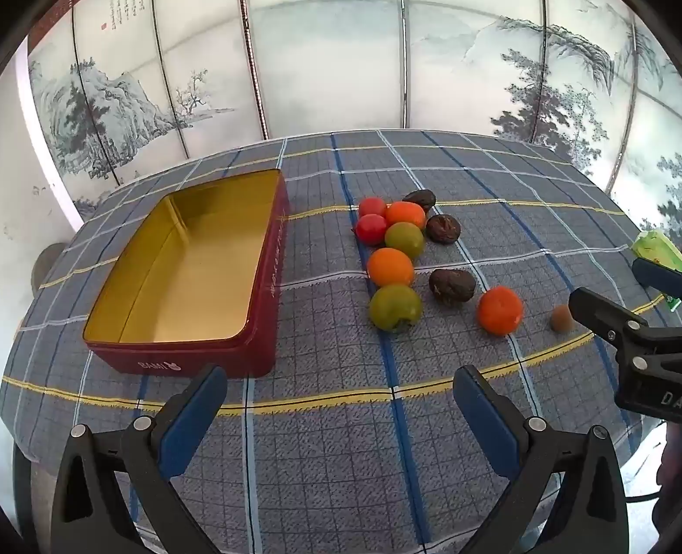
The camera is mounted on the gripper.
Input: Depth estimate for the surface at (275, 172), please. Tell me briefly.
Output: Its depth is about 29.3 centimeters.
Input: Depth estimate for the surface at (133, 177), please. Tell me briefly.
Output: Its depth is about 101.2 centimeters.
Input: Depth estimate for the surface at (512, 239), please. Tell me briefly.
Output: Its depth is about 26.1 centimeters.
